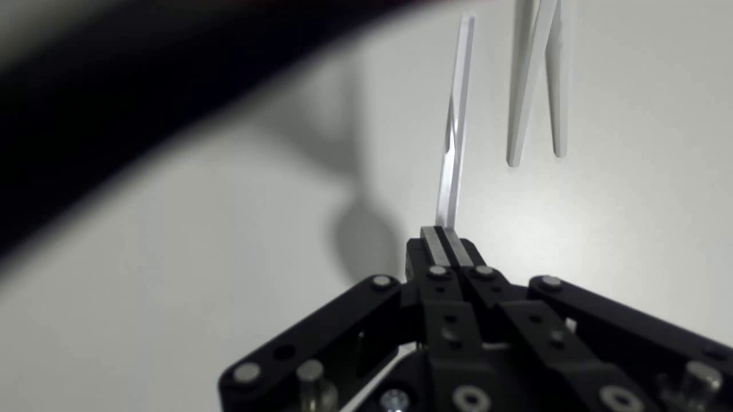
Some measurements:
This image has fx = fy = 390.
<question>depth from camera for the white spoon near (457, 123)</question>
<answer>198 mm</answer>
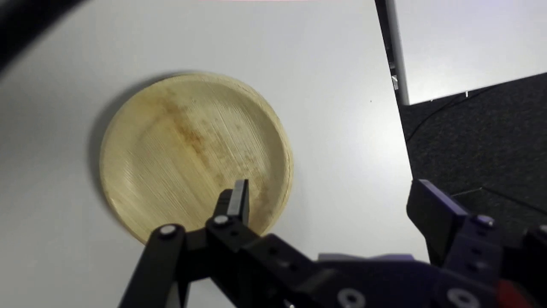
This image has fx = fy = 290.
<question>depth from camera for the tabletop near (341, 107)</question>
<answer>449 mm</answer>
